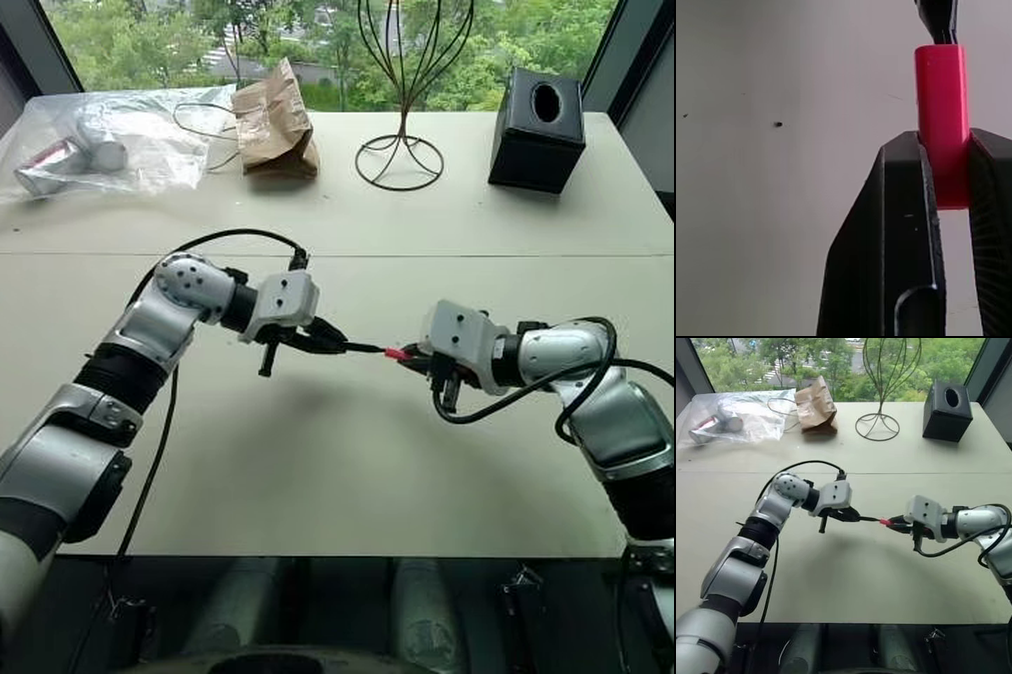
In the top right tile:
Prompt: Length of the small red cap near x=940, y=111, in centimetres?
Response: Roughly 3.3 cm.

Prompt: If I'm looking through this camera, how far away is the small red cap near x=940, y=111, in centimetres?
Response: Roughly 9.5 cm.

